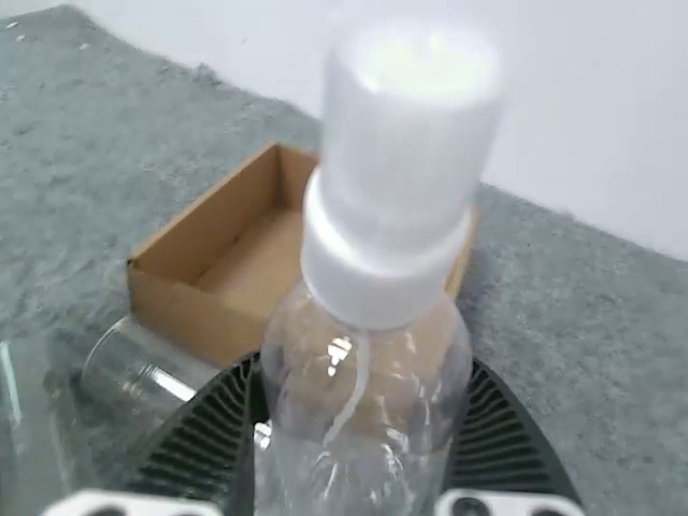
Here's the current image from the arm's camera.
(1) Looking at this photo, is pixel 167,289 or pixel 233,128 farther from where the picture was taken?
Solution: pixel 233,128
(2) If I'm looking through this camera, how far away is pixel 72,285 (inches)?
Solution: about 11.6 inches
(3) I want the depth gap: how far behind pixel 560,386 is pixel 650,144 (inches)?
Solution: about 2.9 inches
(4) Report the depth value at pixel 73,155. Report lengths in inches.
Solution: about 15.5 inches
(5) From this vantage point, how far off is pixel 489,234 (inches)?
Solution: about 15.9 inches
